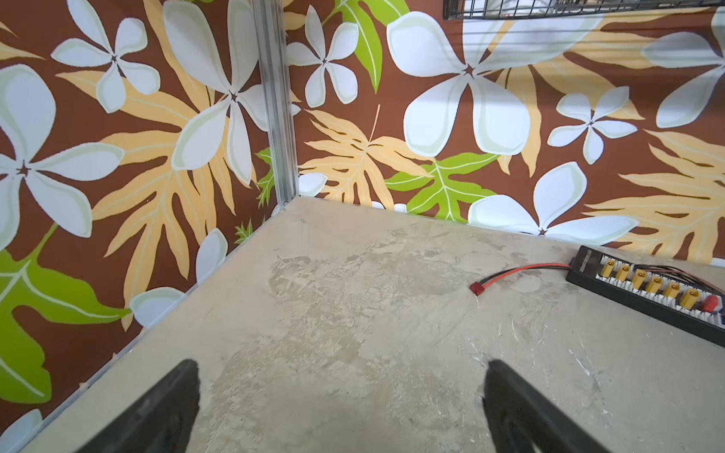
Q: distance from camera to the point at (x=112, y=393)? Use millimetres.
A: The point at (x=112, y=393) sits about 253 mm away.
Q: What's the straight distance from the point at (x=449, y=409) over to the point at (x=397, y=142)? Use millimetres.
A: Looks like 380 mm.
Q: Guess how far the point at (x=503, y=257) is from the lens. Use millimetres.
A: I'd say 427 mm.
